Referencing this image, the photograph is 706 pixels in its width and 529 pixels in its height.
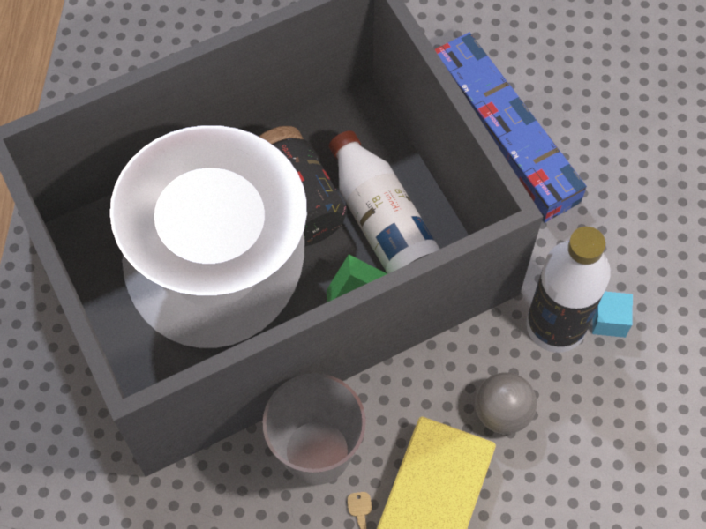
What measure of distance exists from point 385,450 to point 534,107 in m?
0.41

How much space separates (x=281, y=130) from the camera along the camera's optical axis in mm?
1249

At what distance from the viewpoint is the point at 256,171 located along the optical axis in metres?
1.17

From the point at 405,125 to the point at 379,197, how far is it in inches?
4.68

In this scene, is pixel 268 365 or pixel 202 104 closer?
pixel 268 365

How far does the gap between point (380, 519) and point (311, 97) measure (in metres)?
0.45

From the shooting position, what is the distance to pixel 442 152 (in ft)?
4.04

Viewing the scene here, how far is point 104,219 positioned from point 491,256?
0.41 metres

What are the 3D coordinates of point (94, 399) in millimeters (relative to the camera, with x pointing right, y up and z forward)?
(-245, -128, 1202)

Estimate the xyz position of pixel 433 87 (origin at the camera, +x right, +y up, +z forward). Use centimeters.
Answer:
(7.5, 16.3, 117.1)

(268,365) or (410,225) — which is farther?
(410,225)

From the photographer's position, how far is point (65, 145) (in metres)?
1.18

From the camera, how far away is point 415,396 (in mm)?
1203

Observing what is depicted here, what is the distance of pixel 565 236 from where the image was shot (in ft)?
4.18

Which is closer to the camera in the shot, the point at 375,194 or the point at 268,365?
the point at 268,365

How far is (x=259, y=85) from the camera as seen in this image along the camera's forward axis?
1252 millimetres

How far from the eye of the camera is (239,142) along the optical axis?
1.18m
